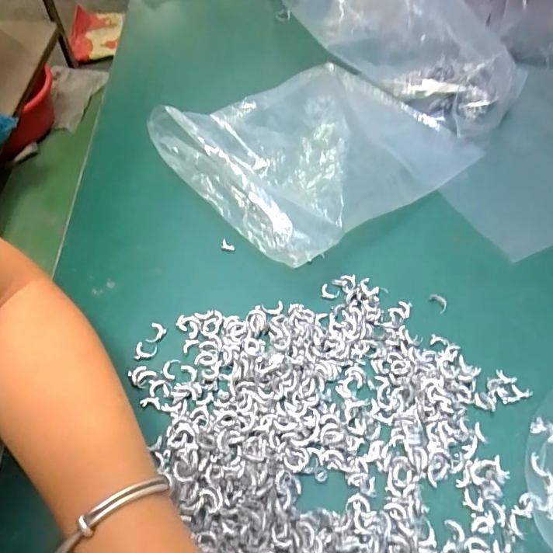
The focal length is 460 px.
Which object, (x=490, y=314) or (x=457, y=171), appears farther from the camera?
(x=457, y=171)

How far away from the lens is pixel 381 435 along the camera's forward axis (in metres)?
0.297

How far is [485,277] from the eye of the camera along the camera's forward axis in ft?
1.244

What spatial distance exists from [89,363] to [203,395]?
0.288 ft

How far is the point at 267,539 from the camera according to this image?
0.845 feet

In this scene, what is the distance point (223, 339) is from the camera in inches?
13.25

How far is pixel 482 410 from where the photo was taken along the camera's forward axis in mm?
310

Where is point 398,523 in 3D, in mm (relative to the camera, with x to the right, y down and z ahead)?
(71, 144, 266)

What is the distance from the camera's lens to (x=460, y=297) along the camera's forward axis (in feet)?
1.205

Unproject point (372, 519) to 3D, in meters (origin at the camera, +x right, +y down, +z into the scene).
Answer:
(0.056, 0.142, 0.266)

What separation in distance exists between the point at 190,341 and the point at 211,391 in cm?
4.3

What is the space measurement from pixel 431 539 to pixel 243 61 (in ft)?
2.268

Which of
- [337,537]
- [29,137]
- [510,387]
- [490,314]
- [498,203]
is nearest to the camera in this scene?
[337,537]

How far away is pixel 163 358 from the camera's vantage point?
32.7 cm

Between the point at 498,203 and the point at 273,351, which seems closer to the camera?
the point at 273,351

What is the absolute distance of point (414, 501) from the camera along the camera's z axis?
0.273 meters

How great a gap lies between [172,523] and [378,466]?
140 millimetres

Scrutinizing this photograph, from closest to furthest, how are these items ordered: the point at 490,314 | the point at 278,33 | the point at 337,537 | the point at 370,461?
the point at 337,537
the point at 370,461
the point at 490,314
the point at 278,33

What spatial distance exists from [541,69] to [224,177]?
455 mm

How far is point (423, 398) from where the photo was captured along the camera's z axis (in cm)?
30.8

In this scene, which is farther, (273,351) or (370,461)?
(273,351)

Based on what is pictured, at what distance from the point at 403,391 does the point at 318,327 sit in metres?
0.075

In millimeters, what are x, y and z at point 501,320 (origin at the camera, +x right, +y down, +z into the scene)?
(175, 34, 356)
